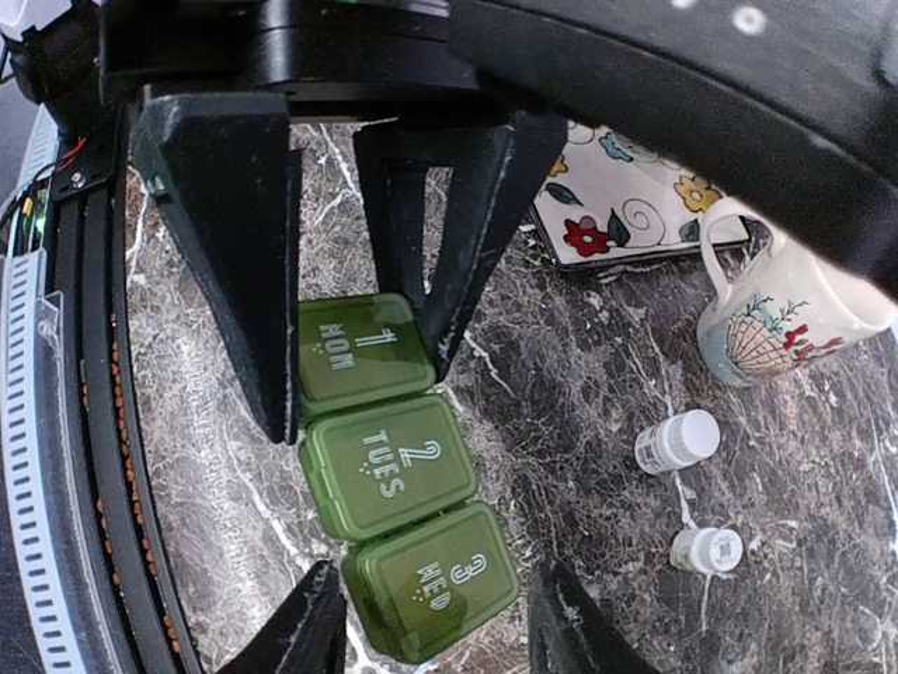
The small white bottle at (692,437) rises 59 mm from the table.
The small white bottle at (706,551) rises 51 mm from the table.
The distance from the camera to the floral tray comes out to 368 mm.
